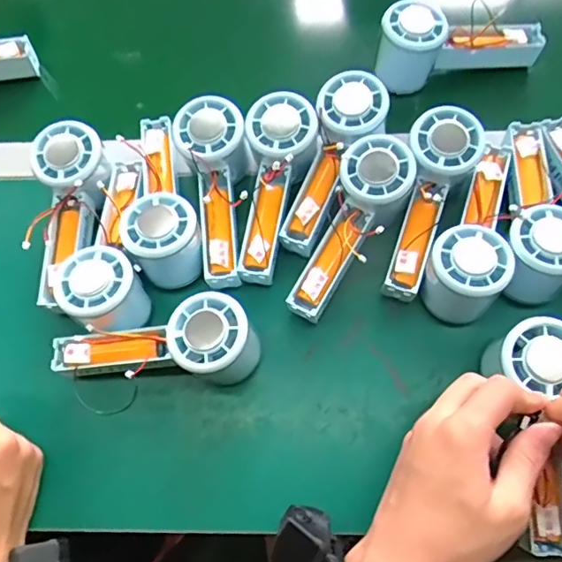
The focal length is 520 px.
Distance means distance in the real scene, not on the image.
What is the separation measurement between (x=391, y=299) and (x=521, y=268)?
3.98 inches

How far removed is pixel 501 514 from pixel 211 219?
11.59 inches

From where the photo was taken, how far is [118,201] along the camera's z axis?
1.471ft

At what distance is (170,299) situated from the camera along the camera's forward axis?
1.480 ft

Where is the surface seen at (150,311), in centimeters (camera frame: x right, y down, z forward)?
(-10.7, 2.5, 43.5)

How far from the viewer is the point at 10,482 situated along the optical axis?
35.5cm

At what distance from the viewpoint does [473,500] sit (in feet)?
0.90

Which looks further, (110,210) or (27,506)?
(110,210)

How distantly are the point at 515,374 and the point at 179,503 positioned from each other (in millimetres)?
264

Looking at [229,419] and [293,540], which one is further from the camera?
[229,419]

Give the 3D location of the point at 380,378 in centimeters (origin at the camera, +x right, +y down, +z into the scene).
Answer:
(7.7, 7.6, 40.4)

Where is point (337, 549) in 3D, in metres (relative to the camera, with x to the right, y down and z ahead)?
(0.035, 0.163, 0.312)

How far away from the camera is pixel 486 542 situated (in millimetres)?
269

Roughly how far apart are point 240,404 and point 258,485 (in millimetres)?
63

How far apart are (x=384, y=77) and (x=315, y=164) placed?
0.483 feet

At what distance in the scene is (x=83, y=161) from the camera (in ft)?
1.40

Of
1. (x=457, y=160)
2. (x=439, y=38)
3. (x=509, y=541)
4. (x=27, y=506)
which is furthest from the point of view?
(x=439, y=38)

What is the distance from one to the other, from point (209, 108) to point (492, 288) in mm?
261

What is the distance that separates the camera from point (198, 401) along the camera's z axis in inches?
16.18

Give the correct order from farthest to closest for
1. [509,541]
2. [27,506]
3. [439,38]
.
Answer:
[439,38]
[27,506]
[509,541]

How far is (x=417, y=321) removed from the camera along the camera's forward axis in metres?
0.42

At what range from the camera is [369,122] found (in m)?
0.42
